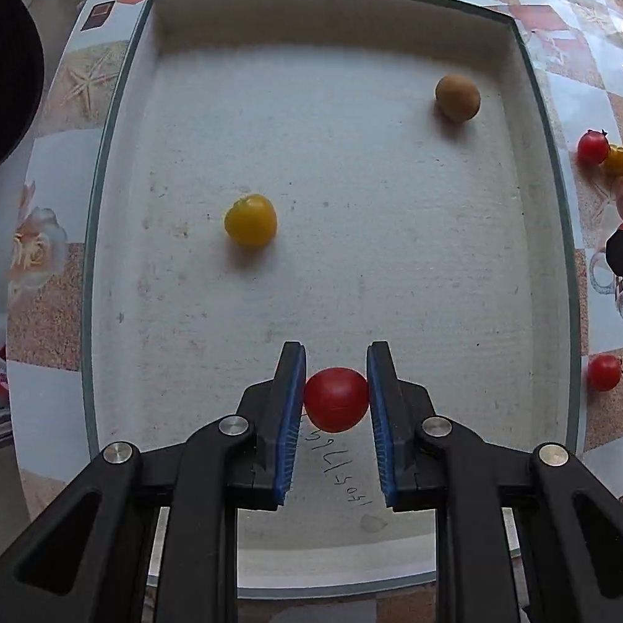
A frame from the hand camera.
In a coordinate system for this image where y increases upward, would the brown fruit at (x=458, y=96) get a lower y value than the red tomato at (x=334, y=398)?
no
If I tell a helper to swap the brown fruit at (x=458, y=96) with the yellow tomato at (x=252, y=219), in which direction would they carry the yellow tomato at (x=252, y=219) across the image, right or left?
right
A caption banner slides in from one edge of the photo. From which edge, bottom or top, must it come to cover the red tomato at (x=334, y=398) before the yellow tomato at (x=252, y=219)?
bottom
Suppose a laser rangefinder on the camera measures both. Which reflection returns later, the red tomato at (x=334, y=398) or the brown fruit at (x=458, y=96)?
the brown fruit
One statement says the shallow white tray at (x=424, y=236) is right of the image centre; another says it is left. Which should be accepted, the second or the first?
the first
